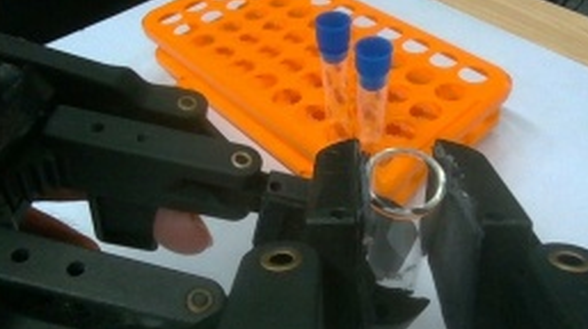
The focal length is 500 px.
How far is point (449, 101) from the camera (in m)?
0.28
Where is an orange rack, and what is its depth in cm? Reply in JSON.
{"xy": [232, 33], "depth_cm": 34.4}
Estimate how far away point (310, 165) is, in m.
0.28
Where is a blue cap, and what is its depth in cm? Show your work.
Location: (374, 49)
Opposite edges: (374, 37), (374, 90)
Span in pixels = 90 - 37 = 53 px
True span ~ 2.2 cm
Depth = focal length * true span / span in pixels = 500 * 2.2 / 53 = 20.8 cm
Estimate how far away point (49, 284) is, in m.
0.09
